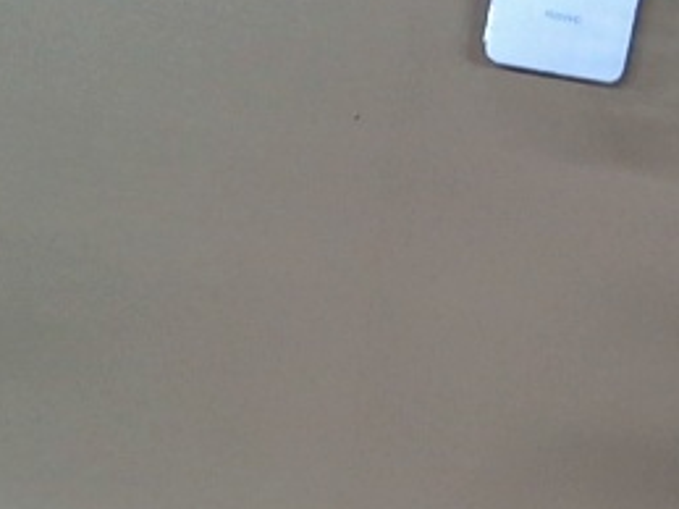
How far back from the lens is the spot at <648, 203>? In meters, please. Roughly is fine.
approx. 0.55 meters

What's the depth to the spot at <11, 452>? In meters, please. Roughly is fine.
approx. 0.64 meters

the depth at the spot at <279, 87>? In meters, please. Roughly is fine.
approx. 0.57 meters

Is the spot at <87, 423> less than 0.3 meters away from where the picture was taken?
no

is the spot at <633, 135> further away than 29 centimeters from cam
yes

